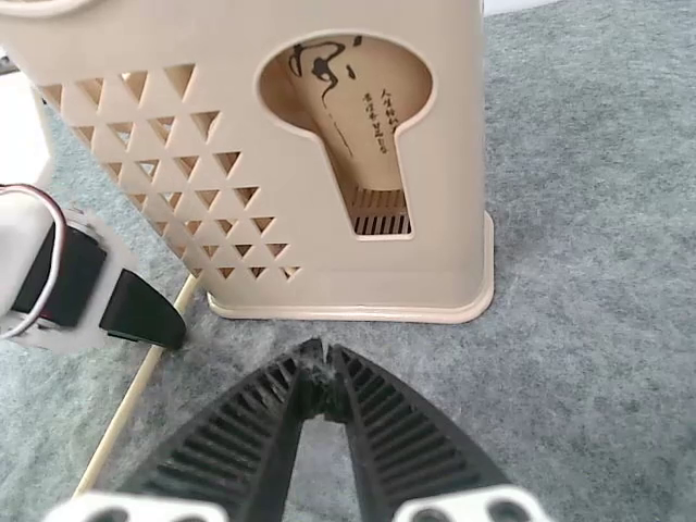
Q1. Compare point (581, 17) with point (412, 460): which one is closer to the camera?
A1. Point (412, 460)

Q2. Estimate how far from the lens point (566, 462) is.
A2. 17.6cm

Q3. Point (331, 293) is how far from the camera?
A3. 23.5cm

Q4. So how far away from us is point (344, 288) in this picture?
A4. 23.0cm

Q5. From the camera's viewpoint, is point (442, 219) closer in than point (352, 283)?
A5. Yes

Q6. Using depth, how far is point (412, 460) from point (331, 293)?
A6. 14.9cm

